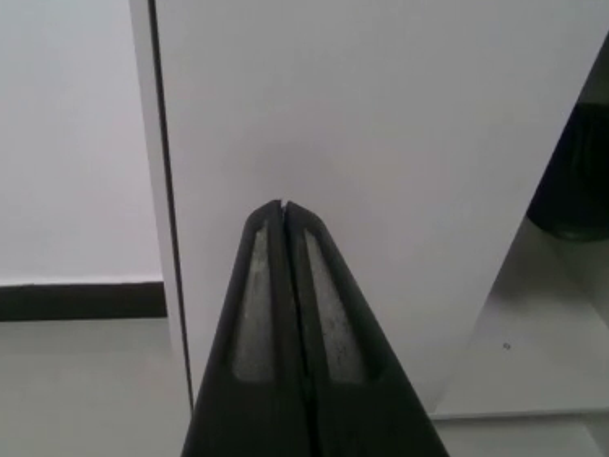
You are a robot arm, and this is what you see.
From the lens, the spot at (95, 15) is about 57 cm away.
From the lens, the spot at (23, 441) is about 68 cm away.
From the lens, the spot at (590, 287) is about 78 cm away.
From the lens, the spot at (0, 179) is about 67 cm away.
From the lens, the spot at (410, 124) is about 36 cm away.
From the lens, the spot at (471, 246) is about 44 cm away.
